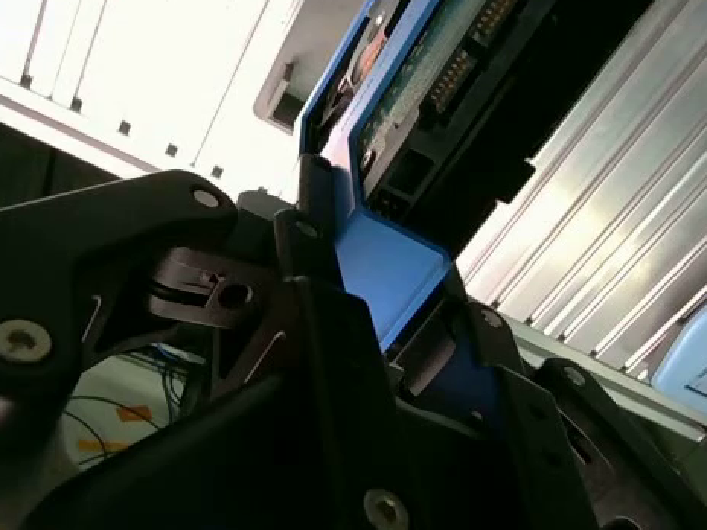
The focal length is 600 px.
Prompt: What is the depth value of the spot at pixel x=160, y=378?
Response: 58.1in

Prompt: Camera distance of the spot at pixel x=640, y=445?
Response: 4.4in

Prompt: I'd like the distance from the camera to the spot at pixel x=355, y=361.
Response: 3.4in

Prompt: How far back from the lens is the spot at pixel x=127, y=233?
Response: 3.6in

